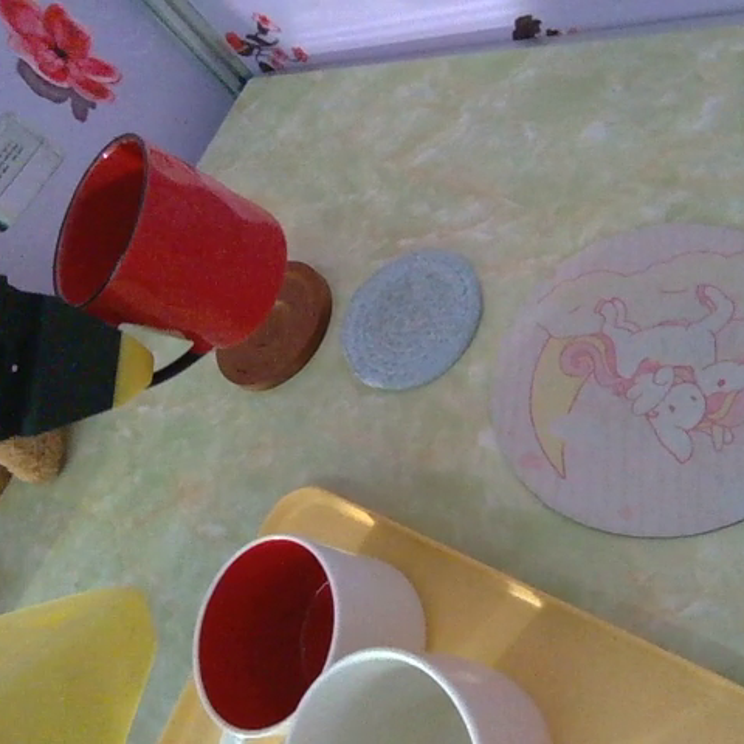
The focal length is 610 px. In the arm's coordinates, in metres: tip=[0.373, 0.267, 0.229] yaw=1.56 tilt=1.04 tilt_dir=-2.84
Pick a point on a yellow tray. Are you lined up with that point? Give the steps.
Yellow tray: at (606, 659)
Going straight down, the gripper lands at: (686, 676)
Offset right in the picture ≈ -0.032 m
Offset up in the picture ≈ 0.009 m
Picture right, in the arm's axes = (cos(yaw), sin(yaw)) = (cos(1.56), sin(1.56)) = (0.011, 1.000)
Picture up, in the arm's axes = (-sin(yaw), cos(yaw)) = (-1.000, 0.011)
Move = offset right · picture right + offset up · picture up = -0.032 · (0.011, 1.000) + 0.009 · (-1.000, 0.011) = (-0.009, -0.032) m
New position = tip + move = (0.373, 0.267) + (-0.009, -0.032) = (0.364, 0.235) m
Length of the move = √((-0.009)² + (-0.032)²) = 0.033 m
Lined up (within 0.02 m)? 0.033 ≥ 0.02, so no
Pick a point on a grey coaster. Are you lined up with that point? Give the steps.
Grey coaster: at (413, 318)
Going straight down, the gripper lands at: (686, 676)
Offset right in the picture ≈ -0.128 m
Offset up in the picture ≈ 0.222 m
Picture right, in the arm's axes = (cos(yaw), sin(yaw)) = (cos(1.56), sin(1.56)) = (0.011, 1.000)
Picture up, in the arm's axes = (-sin(yaw), cos(yaw)) = (-1.000, 0.011)
Move = offset right · picture right + offset up · picture up = -0.128 · (0.011, 1.000) + 0.222 · (-1.000, 0.011) = (-0.223, -0.126) m
New position = tip + move = (0.373, 0.267) + (-0.223, -0.126) = (0.150, 0.141) m
Length of the move = √((-0.223)² + (-0.126)²) = 0.256 m
Lined up (within 0.02 m)? 0.256 ≥ 0.02, so no
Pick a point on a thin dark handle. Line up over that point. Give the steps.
Thin dark handle: at (180, 365)
Going straight down, the gripper lands at: (686, 676)
Offset right in the picture ≈ -0.202 m
Offset up in the picture ≈ 0.149 m
Picture right, in the arm's axes = (cos(yaw), sin(yaw)) = (cos(1.56), sin(1.56)) = (0.011, 1.000)
Picture up, in the arm's axes = (-sin(yaw), cos(yaw)) = (-1.000, 0.011)
Move = offset right · picture right + offset up · picture up = -0.202 · (0.011, 1.000) + 0.149 · (-1.000, 0.011) = (-0.151, -0.200) m
New position = tip + move = (0.373, 0.267) + (-0.151, -0.200) = (0.222, 0.067) m
Length of the move = √((-0.151)² + (-0.200)²) = 0.251 m
Lined up already (within 0.02 m)? 0.251 ≥ 0.02, so no
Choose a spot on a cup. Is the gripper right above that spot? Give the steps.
Cup: at (172, 241)
Going straight down, the gripper lands at: (686, 676)
Offset right in the picture ≈ -0.155 m
Offset up in the picture ≈ 0.173 m
Picture right, in the arm's axes = (cos(yaw), sin(yaw)) = (cos(1.56), sin(1.56)) = (0.011, 1.000)
Picture up, in the arm's axes = (-sin(yaw), cos(yaw)) = (-1.000, 0.011)
Move = offset right · picture right + offset up · picture up = -0.155 · (0.011, 1.000) + 0.173 · (-1.000, 0.011) = (-0.175, -0.153) m
New position = tip + move = (0.373, 0.267) + (-0.175, -0.153) = (0.198, 0.114) m
Length of the move = √((-0.175)² + (-0.153)²) = 0.232 m
Lined up (within 0.02 m)? 0.232 ≥ 0.02, so no
